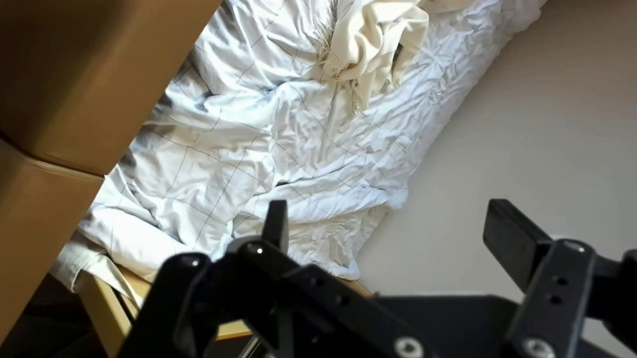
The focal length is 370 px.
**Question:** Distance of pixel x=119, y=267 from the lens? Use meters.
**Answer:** 0.915 m

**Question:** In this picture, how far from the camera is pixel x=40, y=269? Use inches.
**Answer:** 26.7 in

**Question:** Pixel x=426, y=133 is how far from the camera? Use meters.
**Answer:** 1.460 m

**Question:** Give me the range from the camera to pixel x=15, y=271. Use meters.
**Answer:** 0.646 m

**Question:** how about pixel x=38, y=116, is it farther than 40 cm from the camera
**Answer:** yes

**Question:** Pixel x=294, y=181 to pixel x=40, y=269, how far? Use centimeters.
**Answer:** 71.4 cm

